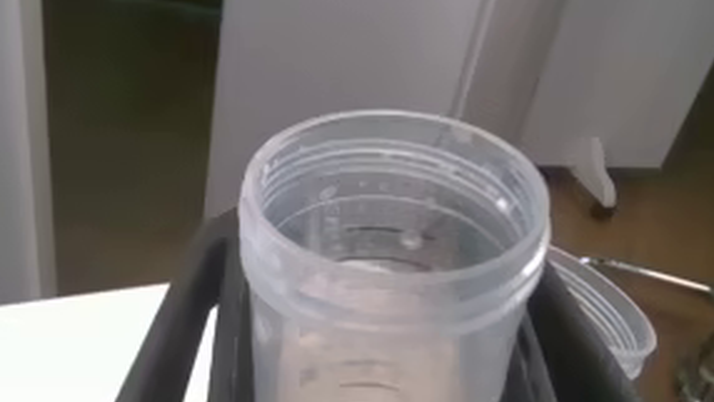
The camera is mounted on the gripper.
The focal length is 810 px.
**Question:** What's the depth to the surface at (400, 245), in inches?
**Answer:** Roughly 4.7 inches.

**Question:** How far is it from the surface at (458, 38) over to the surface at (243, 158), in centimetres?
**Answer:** Straight line: 39.1 centimetres.

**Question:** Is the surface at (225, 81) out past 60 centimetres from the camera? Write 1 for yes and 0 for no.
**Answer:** 1

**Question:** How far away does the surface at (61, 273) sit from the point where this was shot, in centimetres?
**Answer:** Somewhere near 133.4 centimetres.

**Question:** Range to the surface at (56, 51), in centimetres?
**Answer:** Depth: 197.0 centimetres.

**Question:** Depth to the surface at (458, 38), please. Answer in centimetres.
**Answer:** That's 130.8 centimetres.

